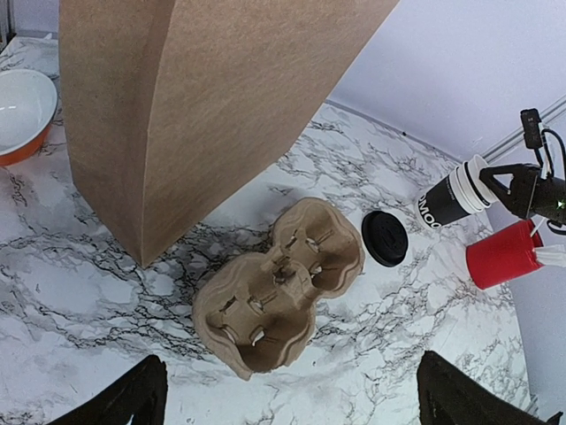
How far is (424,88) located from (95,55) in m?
0.606

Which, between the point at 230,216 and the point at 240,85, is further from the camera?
the point at 230,216

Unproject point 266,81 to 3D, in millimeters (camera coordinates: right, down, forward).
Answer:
(-14, -86, 175)

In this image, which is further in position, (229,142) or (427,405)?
(229,142)

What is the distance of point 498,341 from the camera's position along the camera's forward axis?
0.505 metres

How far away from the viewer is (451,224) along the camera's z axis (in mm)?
576

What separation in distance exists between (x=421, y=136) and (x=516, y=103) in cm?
29.3

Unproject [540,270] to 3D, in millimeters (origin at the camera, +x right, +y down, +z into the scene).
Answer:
(676, 139, 595)

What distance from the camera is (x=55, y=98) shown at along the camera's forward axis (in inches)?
8.49

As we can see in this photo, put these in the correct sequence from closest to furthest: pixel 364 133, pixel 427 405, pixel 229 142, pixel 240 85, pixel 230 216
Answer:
pixel 427 405, pixel 240 85, pixel 229 142, pixel 230 216, pixel 364 133

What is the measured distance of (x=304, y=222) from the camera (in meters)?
0.358

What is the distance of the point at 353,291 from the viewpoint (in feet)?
1.205

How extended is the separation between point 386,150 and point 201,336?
487mm

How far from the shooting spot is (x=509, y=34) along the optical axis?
1.323ft

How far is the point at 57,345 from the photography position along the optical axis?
186mm

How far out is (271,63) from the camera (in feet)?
0.500

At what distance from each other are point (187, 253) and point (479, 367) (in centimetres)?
54.6
